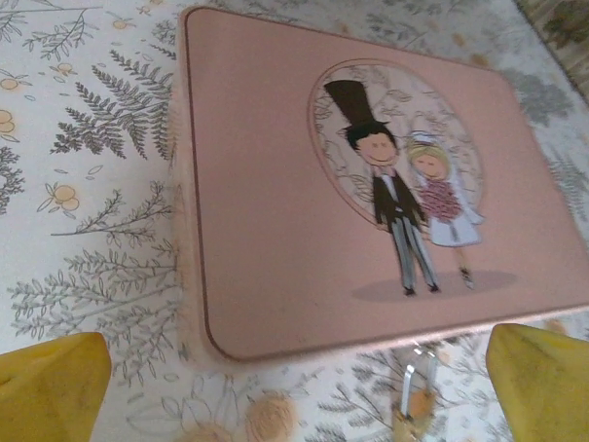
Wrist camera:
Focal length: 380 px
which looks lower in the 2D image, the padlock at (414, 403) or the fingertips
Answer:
the padlock at (414, 403)
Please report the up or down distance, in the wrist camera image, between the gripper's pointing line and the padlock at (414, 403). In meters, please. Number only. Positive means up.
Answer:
-0.13
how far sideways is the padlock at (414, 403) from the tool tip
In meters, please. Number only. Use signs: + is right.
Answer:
0.07
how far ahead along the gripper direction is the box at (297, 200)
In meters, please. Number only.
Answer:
0.08
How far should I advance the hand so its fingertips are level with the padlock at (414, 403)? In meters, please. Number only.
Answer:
0.08
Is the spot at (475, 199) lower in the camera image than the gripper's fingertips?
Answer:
no
